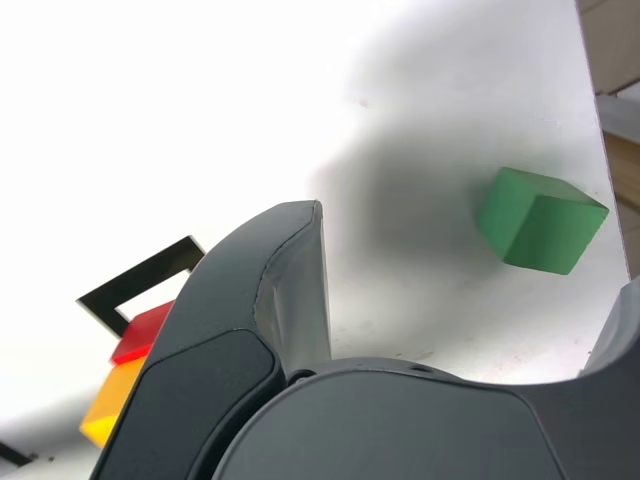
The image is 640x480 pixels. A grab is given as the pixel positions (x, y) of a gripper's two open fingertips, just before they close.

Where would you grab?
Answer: [[495, 270], [556, 141]]

